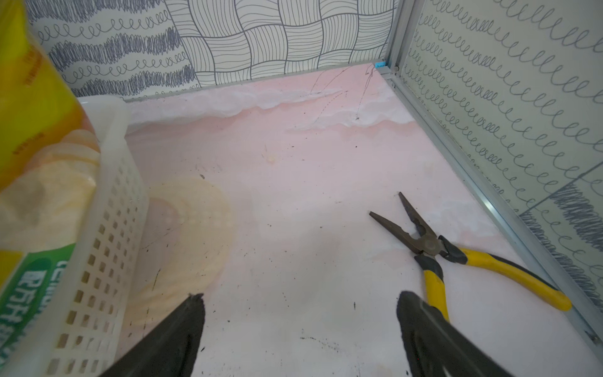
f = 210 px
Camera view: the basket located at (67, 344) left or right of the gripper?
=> left
